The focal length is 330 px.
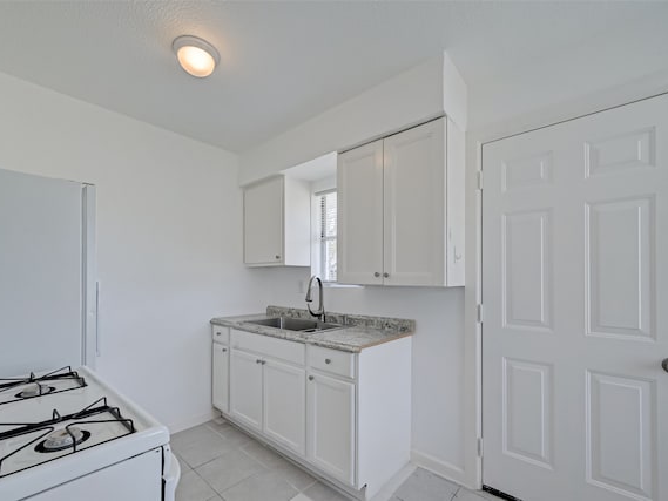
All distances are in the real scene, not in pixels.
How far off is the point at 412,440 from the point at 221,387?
5.21 ft

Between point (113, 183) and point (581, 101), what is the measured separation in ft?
9.73

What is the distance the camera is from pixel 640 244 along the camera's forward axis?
5.04 ft

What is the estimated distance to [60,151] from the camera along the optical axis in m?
2.14

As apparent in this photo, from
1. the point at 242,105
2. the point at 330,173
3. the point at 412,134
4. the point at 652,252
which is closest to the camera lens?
the point at 652,252

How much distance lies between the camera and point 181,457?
2.27 metres

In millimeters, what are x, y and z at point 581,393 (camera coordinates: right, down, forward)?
(1227, 711, 1663)

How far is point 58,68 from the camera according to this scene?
186cm

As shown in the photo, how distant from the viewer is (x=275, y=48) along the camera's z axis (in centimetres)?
173

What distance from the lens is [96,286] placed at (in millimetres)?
1584

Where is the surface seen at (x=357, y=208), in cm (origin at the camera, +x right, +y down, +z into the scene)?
(16, -29, 222)

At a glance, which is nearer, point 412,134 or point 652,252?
point 652,252

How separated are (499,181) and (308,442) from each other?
196 centimetres

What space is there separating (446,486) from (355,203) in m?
1.83

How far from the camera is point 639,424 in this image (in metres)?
1.52

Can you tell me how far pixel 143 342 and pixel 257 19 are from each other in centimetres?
232

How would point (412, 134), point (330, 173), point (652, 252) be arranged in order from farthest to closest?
point (330, 173), point (412, 134), point (652, 252)

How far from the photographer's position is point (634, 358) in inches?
60.5

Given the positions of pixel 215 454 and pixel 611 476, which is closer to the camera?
pixel 611 476

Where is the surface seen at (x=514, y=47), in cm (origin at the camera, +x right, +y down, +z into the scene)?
(94, -106, 174)

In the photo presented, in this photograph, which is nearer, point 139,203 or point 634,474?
point 634,474

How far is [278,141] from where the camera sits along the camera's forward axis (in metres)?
2.75

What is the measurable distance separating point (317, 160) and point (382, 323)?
132 cm
